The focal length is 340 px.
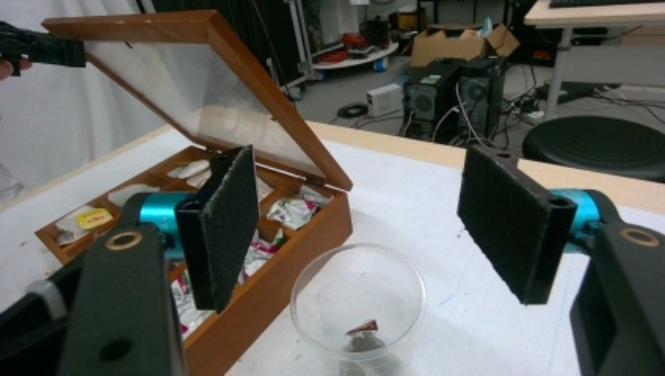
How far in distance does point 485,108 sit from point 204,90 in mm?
1609

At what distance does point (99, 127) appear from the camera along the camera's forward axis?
1.609 meters

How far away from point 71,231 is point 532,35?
114.78 inches

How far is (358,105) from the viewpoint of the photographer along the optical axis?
2.340m

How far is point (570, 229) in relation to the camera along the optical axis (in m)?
0.073

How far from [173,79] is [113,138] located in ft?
5.515

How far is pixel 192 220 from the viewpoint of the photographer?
0.074 metres

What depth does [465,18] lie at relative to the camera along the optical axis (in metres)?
3.050

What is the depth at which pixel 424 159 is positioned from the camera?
1.506ft

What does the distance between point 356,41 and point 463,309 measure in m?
2.958

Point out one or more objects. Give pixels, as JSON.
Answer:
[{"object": "clear plastic cup", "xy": [356, 303]}]

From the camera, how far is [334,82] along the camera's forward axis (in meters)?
2.881

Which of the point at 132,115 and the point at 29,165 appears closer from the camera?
the point at 29,165

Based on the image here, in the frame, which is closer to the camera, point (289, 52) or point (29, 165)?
point (29, 165)

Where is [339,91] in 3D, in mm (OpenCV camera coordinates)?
(58, -753, 2679)

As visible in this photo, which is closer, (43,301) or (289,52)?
(43,301)

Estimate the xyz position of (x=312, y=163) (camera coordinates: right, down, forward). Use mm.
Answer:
(-17, -21, 303)

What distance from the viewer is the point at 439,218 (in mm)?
345
